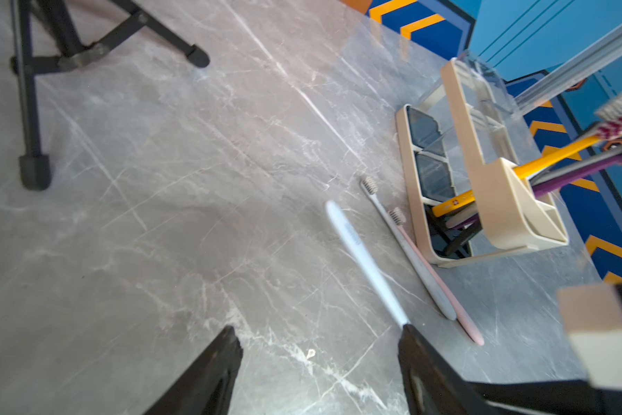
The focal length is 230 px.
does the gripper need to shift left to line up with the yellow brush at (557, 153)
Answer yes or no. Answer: No
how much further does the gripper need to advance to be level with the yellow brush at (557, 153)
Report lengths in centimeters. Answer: 14.3 centimeters
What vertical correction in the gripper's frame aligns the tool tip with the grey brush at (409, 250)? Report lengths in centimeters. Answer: Down: 8.2 centimeters
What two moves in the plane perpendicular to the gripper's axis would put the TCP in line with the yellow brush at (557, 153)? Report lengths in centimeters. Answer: Right: 21.1 centimeters, up: 3.2 centimeters
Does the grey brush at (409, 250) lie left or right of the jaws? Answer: Right
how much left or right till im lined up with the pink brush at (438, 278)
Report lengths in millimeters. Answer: Right: 142 millimeters
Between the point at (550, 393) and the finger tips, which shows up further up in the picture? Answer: The finger tips
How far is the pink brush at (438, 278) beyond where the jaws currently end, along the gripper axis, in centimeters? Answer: 15.1 centimeters
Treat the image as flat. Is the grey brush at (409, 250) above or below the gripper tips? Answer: Above
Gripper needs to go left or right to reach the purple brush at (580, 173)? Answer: Right
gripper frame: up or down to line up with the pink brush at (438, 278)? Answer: Down
